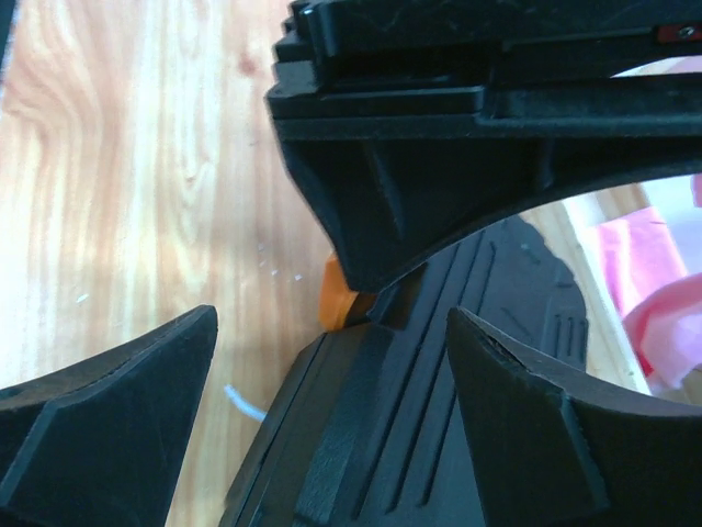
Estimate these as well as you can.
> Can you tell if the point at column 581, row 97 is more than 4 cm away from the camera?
yes
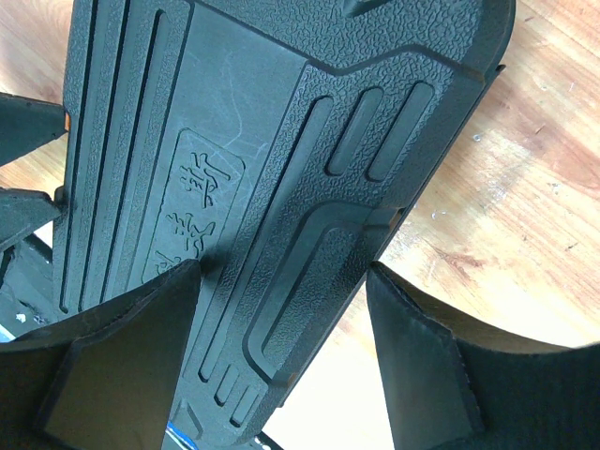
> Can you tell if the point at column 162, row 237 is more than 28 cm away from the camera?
no
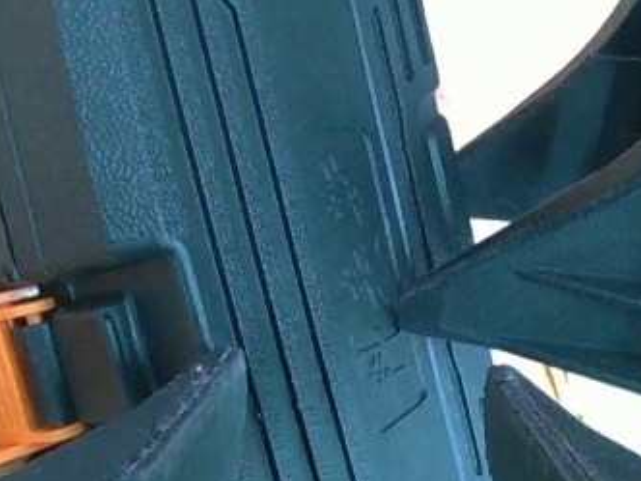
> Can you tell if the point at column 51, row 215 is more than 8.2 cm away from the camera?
yes
